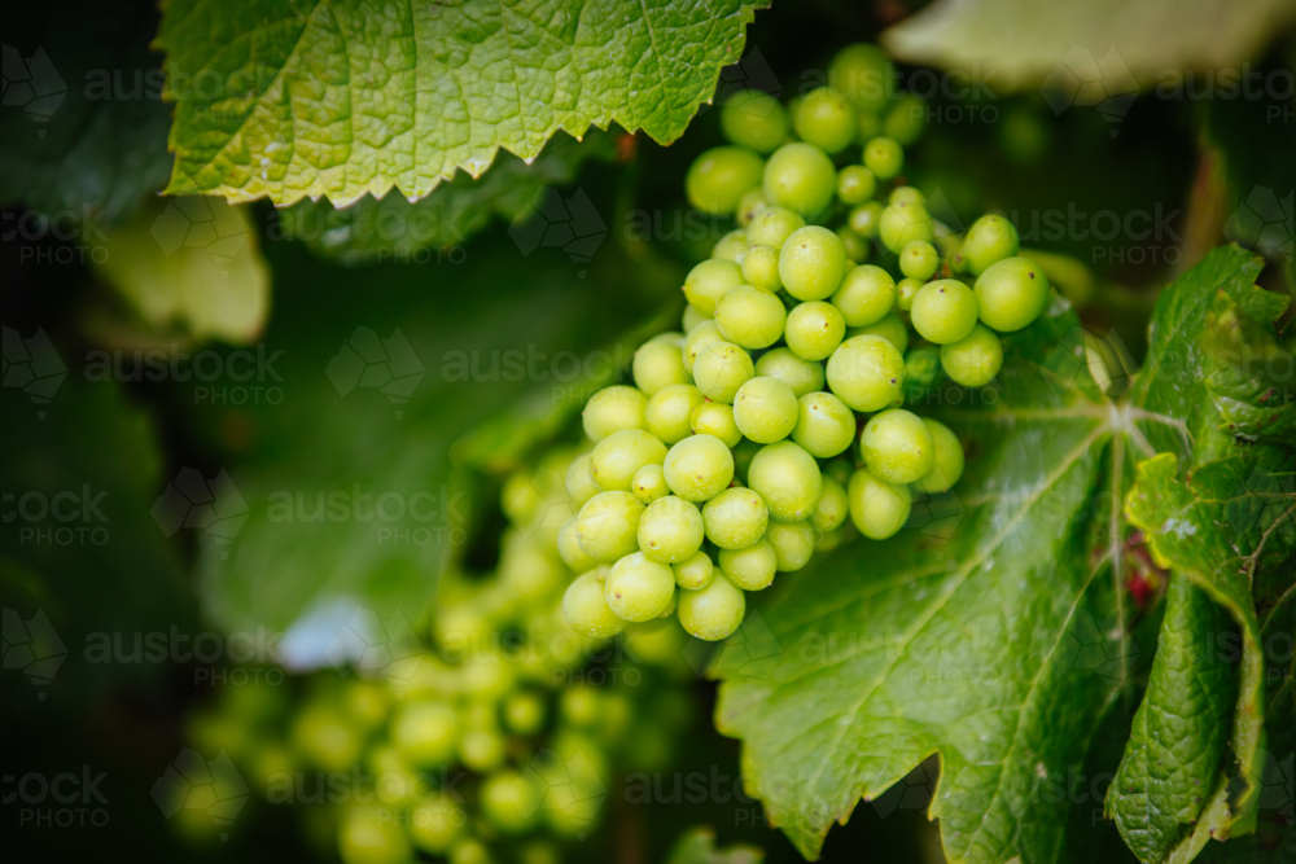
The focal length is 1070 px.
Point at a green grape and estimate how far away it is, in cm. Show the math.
Location: (867, 373)
Opposite edges: (833, 351), (900, 394)
Size in the image = √((900 − 833)² + (394 − 351)²) = 80 px
True size ≈ 1.3 cm
Depth = focal length × true size / size in the image = 1070 × 1.3 / 80 = 17.4 cm
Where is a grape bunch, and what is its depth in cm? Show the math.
Location: (791, 367)
Opposite edges: (604, 636), (920, 102)
Size in the image = √((920 − 604)² + (636 − 102)²) = 620 px
True size ≈ 10.3 cm
Depth = focal length × true size / size in the image = 1070 × 10.3 / 620 = 17.8 cm
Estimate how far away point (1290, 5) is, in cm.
21.5
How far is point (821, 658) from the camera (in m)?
0.201
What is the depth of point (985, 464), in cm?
20.0
